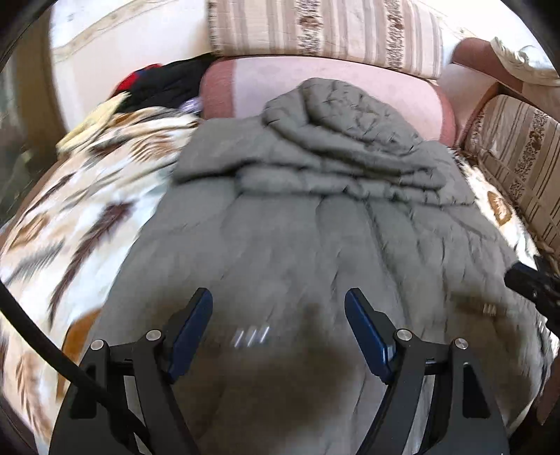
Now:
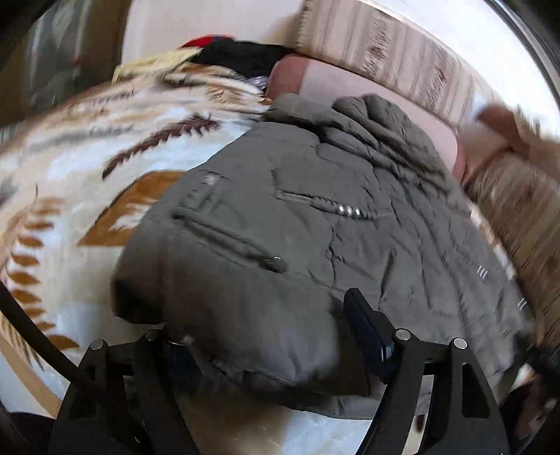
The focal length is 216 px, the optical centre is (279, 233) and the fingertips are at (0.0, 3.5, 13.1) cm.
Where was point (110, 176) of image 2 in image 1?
[53, 324]
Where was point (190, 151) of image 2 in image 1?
[100, 272]
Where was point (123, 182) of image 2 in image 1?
[60, 336]
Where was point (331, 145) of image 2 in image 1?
[247, 197]
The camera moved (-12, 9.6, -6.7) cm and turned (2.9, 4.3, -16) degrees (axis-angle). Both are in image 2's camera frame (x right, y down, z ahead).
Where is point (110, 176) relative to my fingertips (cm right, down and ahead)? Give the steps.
Match in image 1: (53, 324)
Lens distortion: too large to triangulate
Estimated depth: about 16.6 cm
Right of the camera: about -17.4 cm
Down from the camera: about -5.9 cm
Offset = (right, down, depth) - fingertips = (-17.4, -5.9, 16.6) - (0.0, 3.5, 13.1) = (-17.4, -9.4, 3.5) cm
Is that point where the fingertips would close? no
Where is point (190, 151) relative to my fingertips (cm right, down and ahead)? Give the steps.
Match in image 1: (100, 272)
Lens distortion: too large to triangulate
Estimated depth: about 23.5 cm
Right of the camera: about -10.8 cm
Down from the camera: about -10.1 cm
Offset = (right, down, depth) - fingertips = (-10.8, -10.1, 23.5) - (0.0, 3.5, 13.1) = (-10.8, -13.6, 10.4) cm
Is that point where the fingertips would close? no
